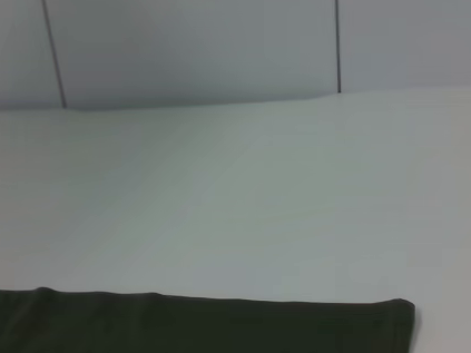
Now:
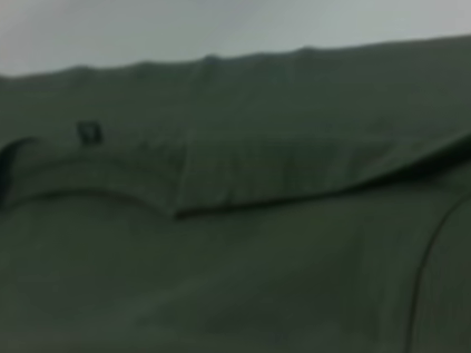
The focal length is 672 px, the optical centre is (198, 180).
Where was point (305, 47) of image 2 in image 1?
[152, 293]
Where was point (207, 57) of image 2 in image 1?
[40, 290]
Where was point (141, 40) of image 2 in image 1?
out of view
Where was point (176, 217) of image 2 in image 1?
out of view
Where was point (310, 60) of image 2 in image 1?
[157, 310]
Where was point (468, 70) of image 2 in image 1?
out of view
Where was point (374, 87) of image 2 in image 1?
out of view
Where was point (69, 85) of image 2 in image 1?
out of view
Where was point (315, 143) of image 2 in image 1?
out of view
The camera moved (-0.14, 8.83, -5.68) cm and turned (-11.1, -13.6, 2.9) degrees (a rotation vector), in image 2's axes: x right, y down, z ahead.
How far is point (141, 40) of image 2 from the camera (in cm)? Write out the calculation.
Same point in image 1: out of view, so can't triangulate
Estimated depth: about 67.5 cm
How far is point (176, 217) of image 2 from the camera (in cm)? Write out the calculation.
Same point in image 1: out of view, so can't triangulate
Estimated depth: about 37.8 cm
